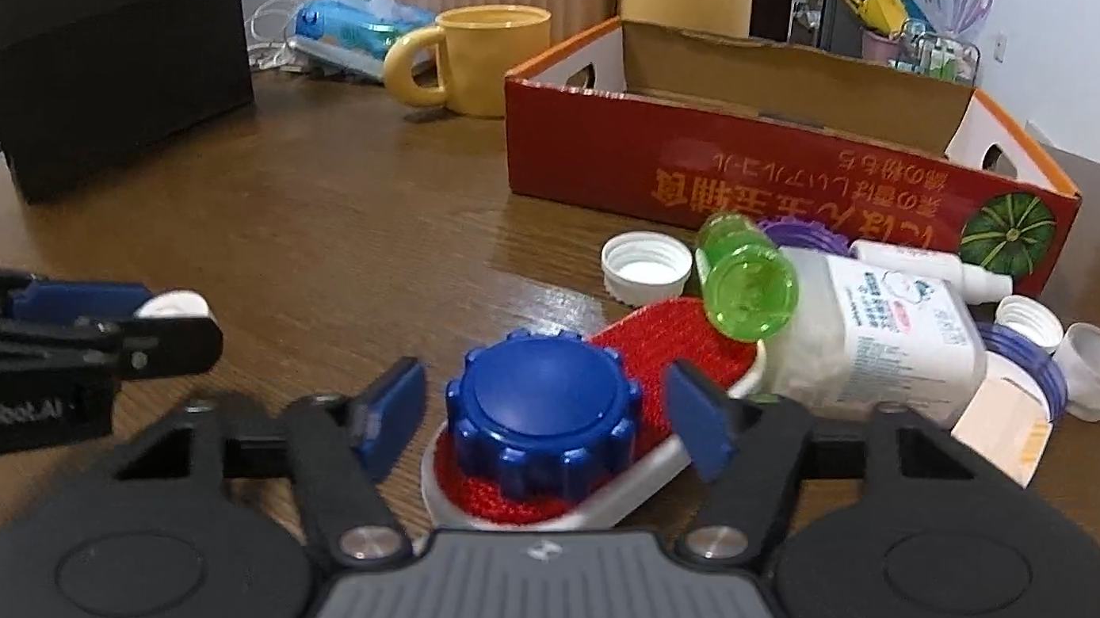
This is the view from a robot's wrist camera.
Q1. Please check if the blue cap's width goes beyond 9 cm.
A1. No.

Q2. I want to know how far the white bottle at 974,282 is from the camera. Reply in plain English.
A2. 23.5 cm.

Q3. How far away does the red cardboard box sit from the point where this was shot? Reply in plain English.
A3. About 29.0 cm.

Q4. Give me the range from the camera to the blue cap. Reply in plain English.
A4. The camera is 14.3 cm from the blue cap.

